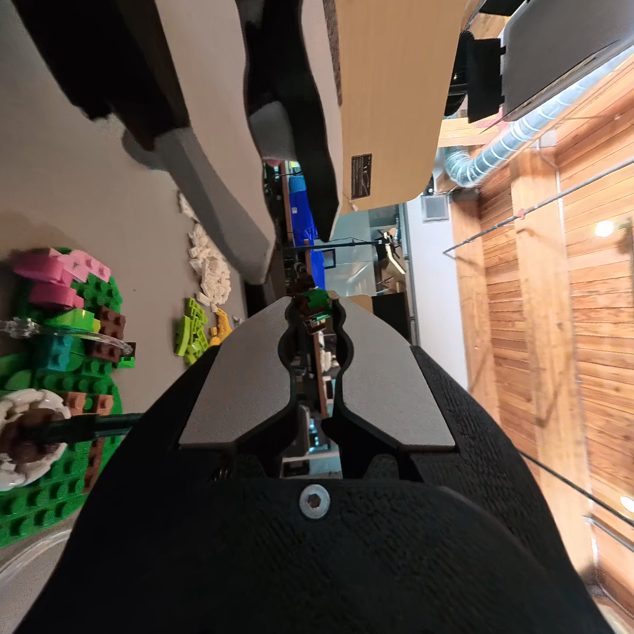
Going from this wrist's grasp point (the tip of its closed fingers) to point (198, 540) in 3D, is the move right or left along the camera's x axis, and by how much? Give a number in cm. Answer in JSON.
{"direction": "left", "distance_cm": 2.0}

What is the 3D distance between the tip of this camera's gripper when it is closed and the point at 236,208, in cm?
7.1

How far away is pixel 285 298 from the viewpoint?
0.406 ft

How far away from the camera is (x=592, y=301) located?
2.48 m

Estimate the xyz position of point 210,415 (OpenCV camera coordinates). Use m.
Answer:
(-0.028, 0.026, 0.070)

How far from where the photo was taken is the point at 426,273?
13.076 ft

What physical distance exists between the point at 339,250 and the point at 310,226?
7.151 ft

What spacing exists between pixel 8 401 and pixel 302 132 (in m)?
0.14

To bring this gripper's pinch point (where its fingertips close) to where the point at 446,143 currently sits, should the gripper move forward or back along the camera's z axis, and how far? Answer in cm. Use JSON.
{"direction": "forward", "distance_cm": 256.1}

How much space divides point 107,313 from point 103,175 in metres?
0.09

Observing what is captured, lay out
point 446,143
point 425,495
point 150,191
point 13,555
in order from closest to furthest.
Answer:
point 425,495
point 13,555
point 150,191
point 446,143

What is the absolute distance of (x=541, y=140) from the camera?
105.18 inches

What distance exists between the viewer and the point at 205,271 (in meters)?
0.27

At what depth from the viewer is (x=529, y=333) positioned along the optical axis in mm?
2780

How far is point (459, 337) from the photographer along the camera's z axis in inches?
156.56

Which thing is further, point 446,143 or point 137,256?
point 446,143

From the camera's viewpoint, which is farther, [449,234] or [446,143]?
[449,234]

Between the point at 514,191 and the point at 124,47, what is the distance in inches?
144.68

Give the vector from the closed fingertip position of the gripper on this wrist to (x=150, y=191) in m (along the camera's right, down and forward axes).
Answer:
(-0.124, -0.086, 0.055)

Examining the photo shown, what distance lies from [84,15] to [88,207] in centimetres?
11.1

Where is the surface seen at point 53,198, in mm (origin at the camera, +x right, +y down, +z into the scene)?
(-119, -54, 121)

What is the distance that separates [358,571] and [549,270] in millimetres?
3569

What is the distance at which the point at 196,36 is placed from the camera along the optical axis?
64 millimetres

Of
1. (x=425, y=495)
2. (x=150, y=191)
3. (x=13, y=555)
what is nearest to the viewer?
(x=425, y=495)

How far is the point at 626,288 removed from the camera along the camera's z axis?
7.225 feet

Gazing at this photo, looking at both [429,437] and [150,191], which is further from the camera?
[150,191]

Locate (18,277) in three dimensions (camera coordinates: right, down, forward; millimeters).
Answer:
(-115, -15, 103)
